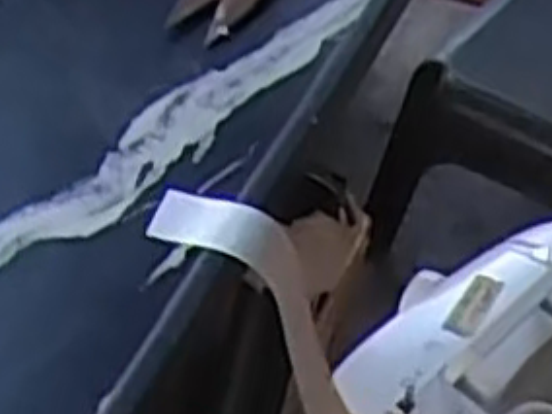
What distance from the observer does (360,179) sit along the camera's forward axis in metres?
1.536

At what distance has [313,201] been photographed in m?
0.380

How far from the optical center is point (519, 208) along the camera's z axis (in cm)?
129.1

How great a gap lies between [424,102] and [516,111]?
0.132m

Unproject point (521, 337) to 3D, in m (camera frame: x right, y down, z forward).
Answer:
(0.174, 0.092, 0.868)

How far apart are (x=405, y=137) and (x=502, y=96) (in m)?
0.228

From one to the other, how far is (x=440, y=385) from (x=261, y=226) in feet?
1.838

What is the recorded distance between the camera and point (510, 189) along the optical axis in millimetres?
1262

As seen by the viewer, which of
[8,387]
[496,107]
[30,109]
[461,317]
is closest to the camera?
[8,387]

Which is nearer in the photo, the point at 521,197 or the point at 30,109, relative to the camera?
the point at 30,109

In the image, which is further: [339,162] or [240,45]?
[339,162]

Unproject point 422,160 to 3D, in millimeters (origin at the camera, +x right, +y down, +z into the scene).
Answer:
(162, -51, 1339)

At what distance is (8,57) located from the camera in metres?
0.378

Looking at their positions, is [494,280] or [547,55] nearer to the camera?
[494,280]

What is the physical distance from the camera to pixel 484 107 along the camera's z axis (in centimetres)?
119.9

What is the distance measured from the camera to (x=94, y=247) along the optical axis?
1.049 feet

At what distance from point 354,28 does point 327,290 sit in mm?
87

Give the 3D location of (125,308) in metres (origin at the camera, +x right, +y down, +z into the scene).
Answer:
(-0.037, 0.025, 0.304)

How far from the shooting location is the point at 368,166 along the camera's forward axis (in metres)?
1.527

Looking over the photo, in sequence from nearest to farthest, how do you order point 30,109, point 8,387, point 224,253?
point 8,387 < point 224,253 < point 30,109

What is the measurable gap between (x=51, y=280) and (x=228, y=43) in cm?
11.3

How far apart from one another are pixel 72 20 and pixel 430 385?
1.752 feet

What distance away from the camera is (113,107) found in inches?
14.10
